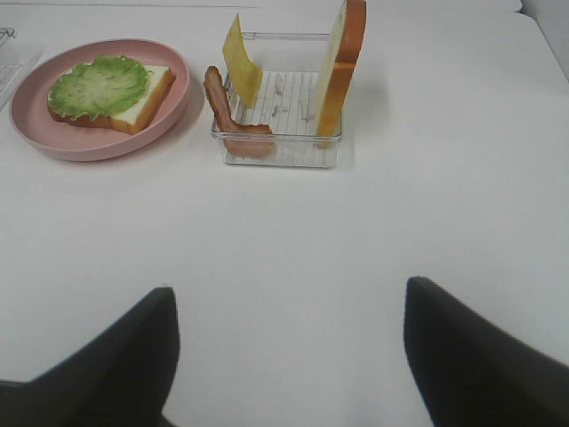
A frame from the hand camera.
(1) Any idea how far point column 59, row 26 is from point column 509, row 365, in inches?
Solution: 29.5 in.
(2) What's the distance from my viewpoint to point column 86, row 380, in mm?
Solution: 75 mm.
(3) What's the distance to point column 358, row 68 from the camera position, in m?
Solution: 0.585 m.
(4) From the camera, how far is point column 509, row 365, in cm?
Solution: 7.6 cm.
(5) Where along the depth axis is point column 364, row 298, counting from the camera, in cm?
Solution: 37.7 cm.
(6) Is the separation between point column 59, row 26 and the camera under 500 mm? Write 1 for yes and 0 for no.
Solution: 0
